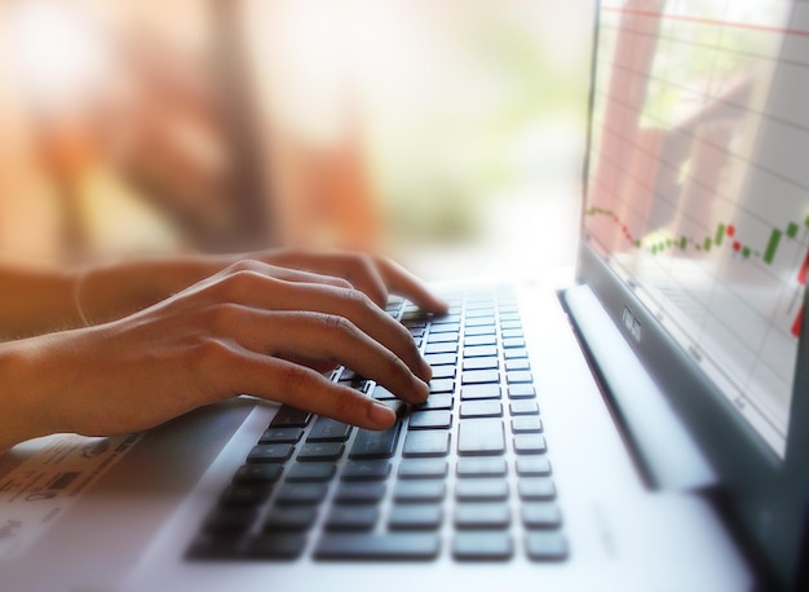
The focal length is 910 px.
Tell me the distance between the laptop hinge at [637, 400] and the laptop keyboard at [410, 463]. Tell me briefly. 3.4 in
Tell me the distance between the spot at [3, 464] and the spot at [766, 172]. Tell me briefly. 10.6 in
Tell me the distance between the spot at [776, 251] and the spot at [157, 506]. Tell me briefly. 7.8 in
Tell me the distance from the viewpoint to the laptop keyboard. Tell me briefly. 11.2 in.
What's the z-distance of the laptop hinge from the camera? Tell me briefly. It's roughly 12.4 in from the lens.
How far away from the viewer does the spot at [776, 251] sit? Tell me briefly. Estimated at 9.9 in.
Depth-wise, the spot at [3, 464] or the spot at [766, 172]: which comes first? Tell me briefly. The spot at [766, 172].
